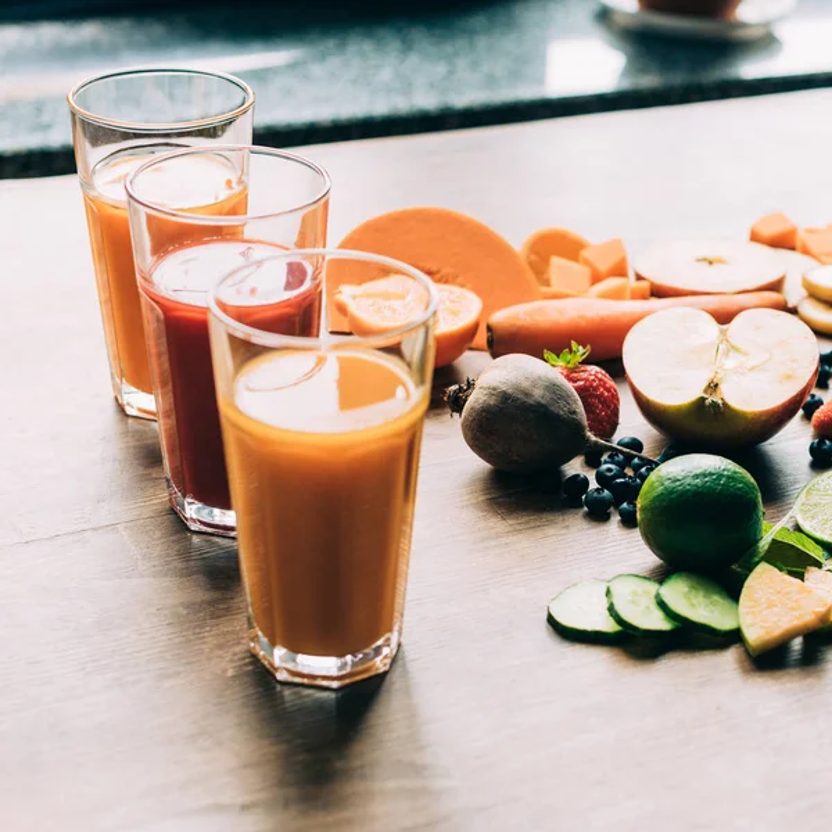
<question>Does the carrot measure less than 2 inches from side to side?</question>
<answer>yes</answer>
<question>Edge to edge, how wide is the glass of red smoothie at pixel (187,284)?</question>
<answer>about 2.8 inches</answer>
<question>Is the orange squash piece at pixel (437,258) more than 8 inches in width?</question>
<answer>no</answer>
<question>The glass of red smoothie at pixel (187,284) length?</question>
<answer>about 5.9 inches</answer>
<question>What distance separates the glass of carrot juice at pixel (321,462) from the glass of red smoothie at pixel (187,284)?</question>
<answer>about 4.5 inches</answer>
